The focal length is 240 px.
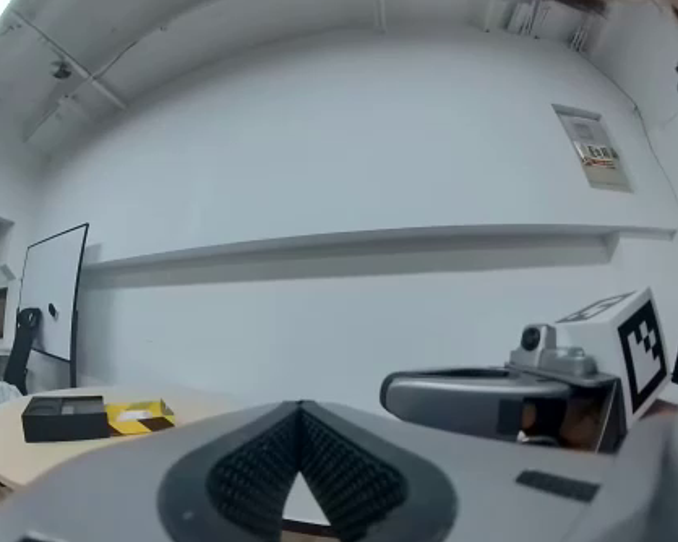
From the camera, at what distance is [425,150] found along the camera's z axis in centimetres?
105.9

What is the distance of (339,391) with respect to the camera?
0.994 metres

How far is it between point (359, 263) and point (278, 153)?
2.227ft

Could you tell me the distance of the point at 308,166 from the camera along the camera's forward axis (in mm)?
1101

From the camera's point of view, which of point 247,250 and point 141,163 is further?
point 141,163

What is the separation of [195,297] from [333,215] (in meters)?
0.848

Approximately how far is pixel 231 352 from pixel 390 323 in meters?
0.766

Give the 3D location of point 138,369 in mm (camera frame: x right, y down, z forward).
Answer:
(-1198, 597, 1112)

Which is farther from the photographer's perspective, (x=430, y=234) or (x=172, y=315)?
(x=172, y=315)

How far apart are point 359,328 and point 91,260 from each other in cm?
178.2

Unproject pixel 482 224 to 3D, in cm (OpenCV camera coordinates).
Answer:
(58.9, -19.1, 95.7)

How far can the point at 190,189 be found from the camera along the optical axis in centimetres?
116.0

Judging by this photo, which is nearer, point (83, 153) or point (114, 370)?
point (114, 370)

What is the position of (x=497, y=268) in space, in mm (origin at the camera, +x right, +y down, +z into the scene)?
(707, -17, 1032)

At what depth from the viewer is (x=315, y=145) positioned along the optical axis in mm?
1127

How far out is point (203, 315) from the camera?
3.738 ft

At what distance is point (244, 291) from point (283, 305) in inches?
8.73

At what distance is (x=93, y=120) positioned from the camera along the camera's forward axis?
1.527 meters

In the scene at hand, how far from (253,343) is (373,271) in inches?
25.61

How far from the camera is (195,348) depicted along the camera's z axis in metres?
1.105

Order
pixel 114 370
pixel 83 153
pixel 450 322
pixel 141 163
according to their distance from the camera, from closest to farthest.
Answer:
pixel 450 322 < pixel 114 370 < pixel 141 163 < pixel 83 153

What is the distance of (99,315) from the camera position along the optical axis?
4.032ft

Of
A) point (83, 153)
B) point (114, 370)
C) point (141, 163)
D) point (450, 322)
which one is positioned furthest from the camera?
point (83, 153)
